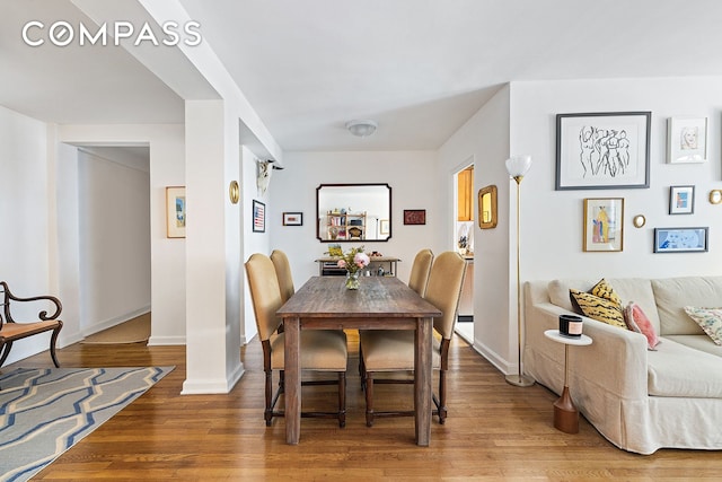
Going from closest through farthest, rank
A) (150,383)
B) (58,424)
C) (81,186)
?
(58,424), (150,383), (81,186)

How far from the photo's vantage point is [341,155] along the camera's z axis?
4.93m

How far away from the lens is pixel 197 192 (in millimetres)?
2496

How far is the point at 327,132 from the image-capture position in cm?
396

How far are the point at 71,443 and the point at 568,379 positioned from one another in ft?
9.88

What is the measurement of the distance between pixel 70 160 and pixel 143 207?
4.76ft

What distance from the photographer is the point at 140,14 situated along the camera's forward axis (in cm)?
152

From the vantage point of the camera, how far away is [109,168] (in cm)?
440

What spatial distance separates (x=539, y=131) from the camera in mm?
2713

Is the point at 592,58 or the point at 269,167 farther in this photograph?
the point at 269,167

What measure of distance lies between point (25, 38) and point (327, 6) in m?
1.84

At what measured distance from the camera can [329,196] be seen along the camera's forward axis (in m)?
4.93

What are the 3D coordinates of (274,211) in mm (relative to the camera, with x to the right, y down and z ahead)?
(-1296, -441, 4922)

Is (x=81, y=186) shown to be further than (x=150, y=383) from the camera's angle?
Yes

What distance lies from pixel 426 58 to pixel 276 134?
89.7 inches

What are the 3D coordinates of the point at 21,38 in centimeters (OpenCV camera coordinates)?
(-206, -123, 199)

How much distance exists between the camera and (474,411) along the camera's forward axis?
220 cm

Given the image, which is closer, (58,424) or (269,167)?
(58,424)

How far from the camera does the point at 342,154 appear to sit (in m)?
4.93

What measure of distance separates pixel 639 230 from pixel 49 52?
450cm

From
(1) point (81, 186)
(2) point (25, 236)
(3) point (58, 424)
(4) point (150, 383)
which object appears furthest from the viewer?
(1) point (81, 186)

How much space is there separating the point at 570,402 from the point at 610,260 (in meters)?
1.34

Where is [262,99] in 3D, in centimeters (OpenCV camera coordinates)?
(-90, -129, 300)
